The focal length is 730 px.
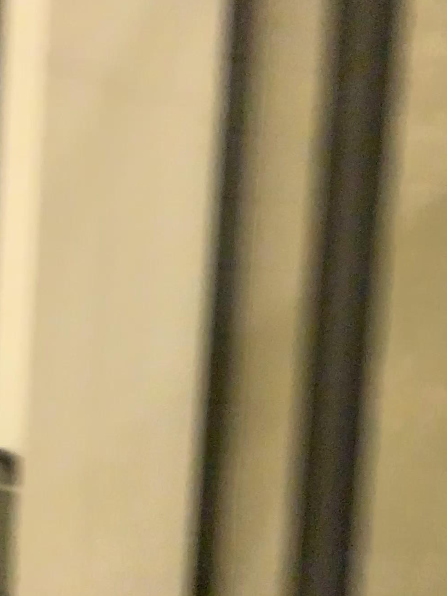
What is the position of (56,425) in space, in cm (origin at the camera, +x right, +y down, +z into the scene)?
(-35, 27, 152)

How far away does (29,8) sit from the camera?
7.58 ft

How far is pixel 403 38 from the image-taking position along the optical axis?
0.72 metres

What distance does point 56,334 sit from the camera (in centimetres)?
152

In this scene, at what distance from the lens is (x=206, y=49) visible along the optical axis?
1.39 metres

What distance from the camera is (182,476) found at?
1348mm

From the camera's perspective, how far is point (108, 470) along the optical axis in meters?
1.48

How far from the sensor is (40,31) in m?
2.30

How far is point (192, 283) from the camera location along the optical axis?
134 centimetres

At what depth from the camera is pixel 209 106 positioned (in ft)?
4.39
